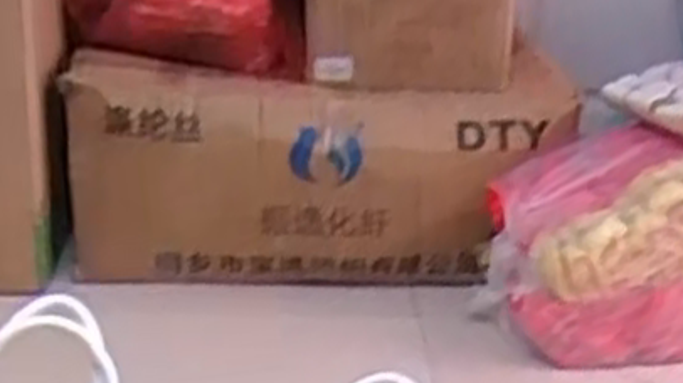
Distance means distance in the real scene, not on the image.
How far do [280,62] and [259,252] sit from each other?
0.979 feet

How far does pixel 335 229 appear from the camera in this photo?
1703 millimetres

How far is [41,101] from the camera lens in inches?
64.10

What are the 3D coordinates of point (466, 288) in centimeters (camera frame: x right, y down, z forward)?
(17.2, 13.3, 171.6)

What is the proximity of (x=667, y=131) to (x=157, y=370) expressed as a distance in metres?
0.737

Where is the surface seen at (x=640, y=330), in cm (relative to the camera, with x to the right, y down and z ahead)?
(37.1, 17.2, 154.1)

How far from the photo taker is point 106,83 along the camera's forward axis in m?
1.642

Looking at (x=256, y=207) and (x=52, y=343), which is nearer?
(x=52, y=343)

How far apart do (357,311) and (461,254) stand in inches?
6.65

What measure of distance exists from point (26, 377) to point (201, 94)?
0.772 metres

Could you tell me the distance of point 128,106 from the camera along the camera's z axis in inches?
63.70

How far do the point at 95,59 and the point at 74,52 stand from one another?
34mm

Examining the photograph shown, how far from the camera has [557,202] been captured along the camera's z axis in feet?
5.233

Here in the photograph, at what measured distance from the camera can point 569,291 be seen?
1.504 meters

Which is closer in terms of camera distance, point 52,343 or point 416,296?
point 52,343

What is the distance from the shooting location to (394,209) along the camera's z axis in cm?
169.5

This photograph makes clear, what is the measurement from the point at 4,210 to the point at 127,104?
0.705 feet

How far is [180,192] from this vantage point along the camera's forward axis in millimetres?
1659

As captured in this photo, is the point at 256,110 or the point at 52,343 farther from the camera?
the point at 256,110

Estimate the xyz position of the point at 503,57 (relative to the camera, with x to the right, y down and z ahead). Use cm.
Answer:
(23.5, -19.3, 182.1)

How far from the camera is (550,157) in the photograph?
168.7 cm
